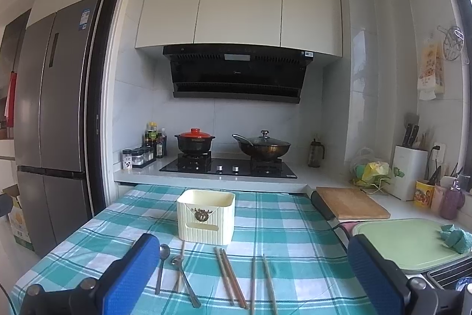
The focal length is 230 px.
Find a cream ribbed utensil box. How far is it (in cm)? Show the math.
Pixel: (204, 212)
Endpoints: (177, 214), (234, 219)
Apparent span = √((234 - 177)² + (219 - 214)²) = 57 px
Real span ≈ 16.5 cm
Depth = focal length × real span / apparent span = 230 × 16.5 / 57 = 66.6 cm
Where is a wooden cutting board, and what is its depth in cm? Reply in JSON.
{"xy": [348, 204], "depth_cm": 79.2}
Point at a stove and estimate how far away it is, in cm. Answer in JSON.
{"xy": [190, 164], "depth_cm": 131.6}
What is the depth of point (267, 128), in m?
1.63
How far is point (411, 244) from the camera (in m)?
0.50
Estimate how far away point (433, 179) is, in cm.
80.5
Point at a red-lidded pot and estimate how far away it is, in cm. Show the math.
Pixel: (194, 142)
Endpoints: (177, 141), (211, 141)
Apparent span = 211 - 177 = 34 px
Real span ≈ 20.6 cm
Depth = focal length × real span / apparent span = 230 × 20.6 / 34 = 139.4 cm
